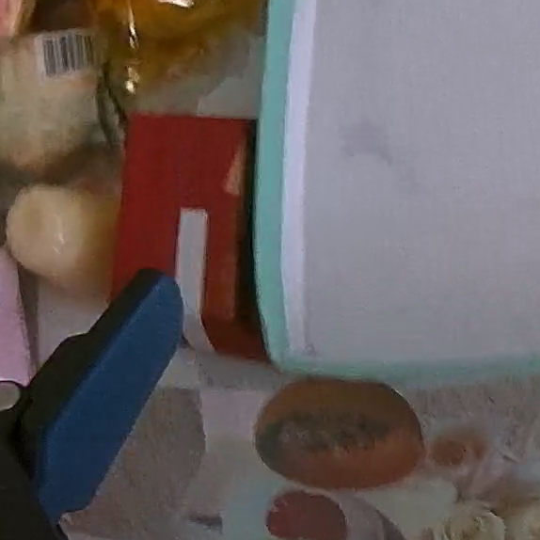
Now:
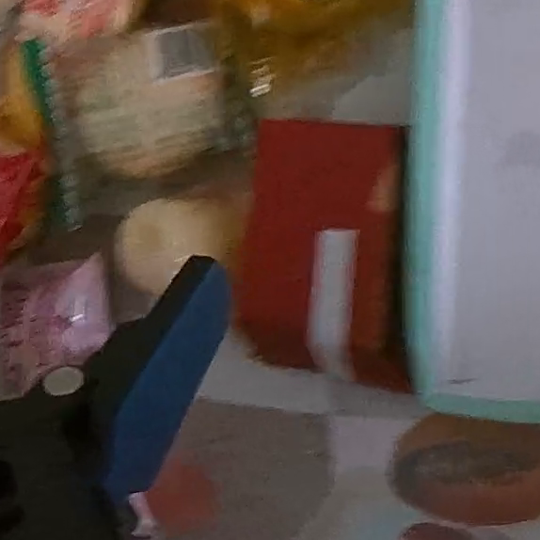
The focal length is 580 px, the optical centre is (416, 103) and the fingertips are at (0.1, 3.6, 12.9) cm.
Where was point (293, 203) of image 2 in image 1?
[156, 189]
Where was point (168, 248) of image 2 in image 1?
[49, 230]
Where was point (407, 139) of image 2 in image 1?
[255, 131]
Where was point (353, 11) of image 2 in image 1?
[214, 19]
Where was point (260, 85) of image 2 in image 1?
[130, 83]
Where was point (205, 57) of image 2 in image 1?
[84, 60]
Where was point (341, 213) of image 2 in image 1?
[199, 197]
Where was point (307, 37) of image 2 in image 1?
[173, 42]
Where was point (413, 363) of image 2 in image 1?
[264, 331]
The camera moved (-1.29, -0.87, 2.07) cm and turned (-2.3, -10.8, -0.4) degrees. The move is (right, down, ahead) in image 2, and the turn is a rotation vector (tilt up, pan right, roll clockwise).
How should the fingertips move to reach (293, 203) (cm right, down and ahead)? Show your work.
Same point in image 1: (156, 189)
Lens distortion: too large to triangulate
Depth: about 15.0 cm
Right of the camera: about -3.3 cm
Down from the camera: about 2.7 cm
From the fingertips = (right, down, depth) - fingertips = (-3.3, 2.7, 15.0) - (0.1, 3.6, 12.9) = (-3.4, -0.9, 2.1) cm
If I closed now, would that point be between the fingertips? no
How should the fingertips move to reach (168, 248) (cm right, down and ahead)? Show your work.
Same point in image 1: (49, 230)
Lens distortion: too large to triangulate
Depth: about 14.3 cm
Right of the camera: about -6.7 cm
Down from the camera: about 3.9 cm
From the fingertips = (right, down, depth) - fingertips = (-6.7, 3.9, 14.3) - (0.1, 3.6, 12.9) = (-6.8, 0.3, 1.4) cm
If I closed now, would that point be between the fingertips? no
